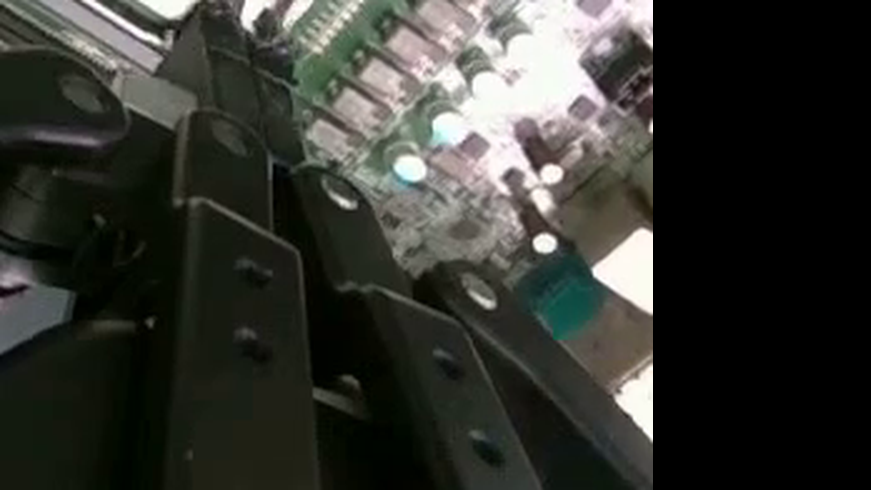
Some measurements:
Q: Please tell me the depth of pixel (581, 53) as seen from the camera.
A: about 25.5cm
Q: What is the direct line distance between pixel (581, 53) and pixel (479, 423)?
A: about 18.1cm
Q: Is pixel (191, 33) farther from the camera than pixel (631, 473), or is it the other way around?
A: pixel (191, 33)
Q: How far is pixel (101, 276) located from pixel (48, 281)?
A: about 0.6cm
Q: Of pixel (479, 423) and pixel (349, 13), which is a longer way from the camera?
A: pixel (349, 13)
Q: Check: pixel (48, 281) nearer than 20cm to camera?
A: yes
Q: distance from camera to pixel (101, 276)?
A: about 11.1cm
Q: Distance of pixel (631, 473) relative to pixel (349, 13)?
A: about 15.7cm
